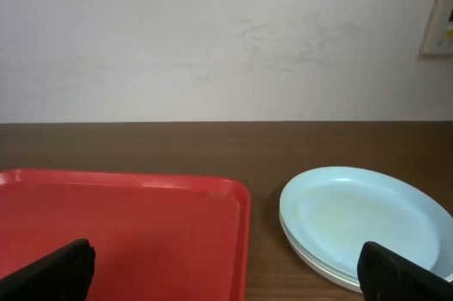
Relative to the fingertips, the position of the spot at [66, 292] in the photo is lower.
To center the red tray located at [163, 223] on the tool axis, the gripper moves 3 inches to the left and 6 inches down.
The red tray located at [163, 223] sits 11 inches from the gripper's fingertips.
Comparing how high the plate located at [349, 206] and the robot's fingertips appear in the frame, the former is higher.
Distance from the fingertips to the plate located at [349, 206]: 12 inches.
